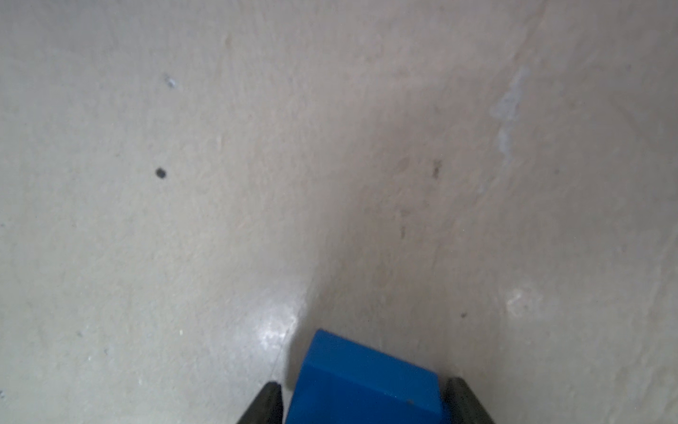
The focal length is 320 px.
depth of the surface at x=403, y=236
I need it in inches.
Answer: 3.5 in.
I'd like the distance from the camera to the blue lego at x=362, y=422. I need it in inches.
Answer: 3.4 in.
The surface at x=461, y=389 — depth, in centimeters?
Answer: 8.4 cm.
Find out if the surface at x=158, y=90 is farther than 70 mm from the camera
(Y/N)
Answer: Y.
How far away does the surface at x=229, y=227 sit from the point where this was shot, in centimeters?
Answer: 9.9 cm.
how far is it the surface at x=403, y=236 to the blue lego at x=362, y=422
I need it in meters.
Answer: 0.049 m.
